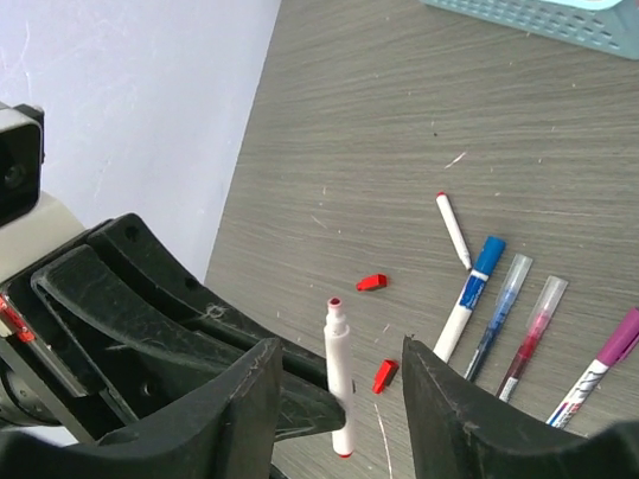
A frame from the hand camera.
Q: teleop check: sideways distance from claw to the small red cap seen at (387, 372)? No need to be exact.
A: right 4 centimetres
Q: Is the small red cap seen at (387, 372) beyond where the jaws end up after a 11 centimetres advance along their pointing direction? (Y/N)
A: Y
Q: Tell me how far into the scene the white pen seen at (336, 331) sits, measured from the camera. No need to be exact.
A: approx. 17 centimetres
